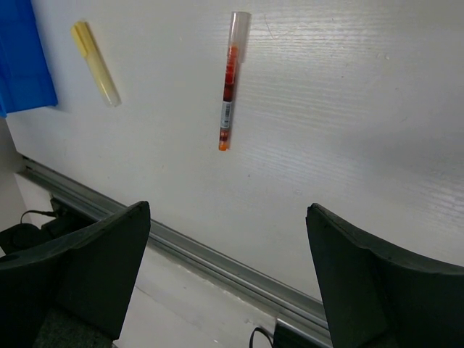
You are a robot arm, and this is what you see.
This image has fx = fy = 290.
(1) How far in the gripper's pointing direction does the red pen @ (230, 80) lie beyond the fingertips (m)?
Solution: Approximately 0.173 metres.
(2) hmm, the pale yellow marker @ (96, 64)... left of my hand or right?
Solution: Left.
(3) Advance the TCP 0.1 metres along its approach direction: would it remain short of the pale yellow marker @ (96, 64)?
Solution: Yes.
